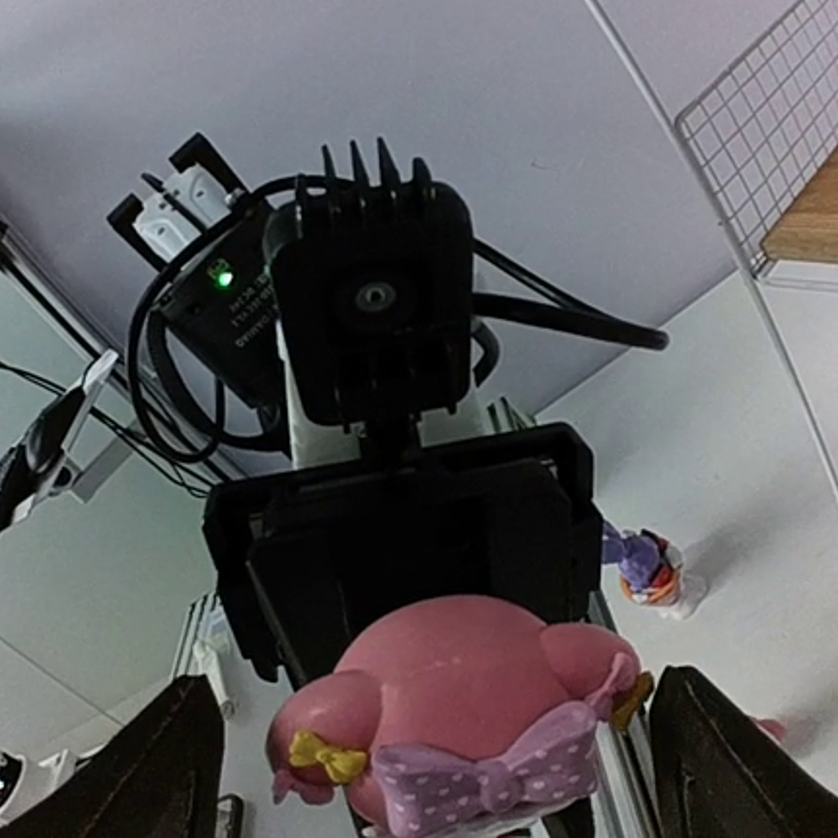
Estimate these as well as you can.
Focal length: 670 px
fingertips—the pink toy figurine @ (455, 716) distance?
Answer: I estimate 1.5 centimetres.
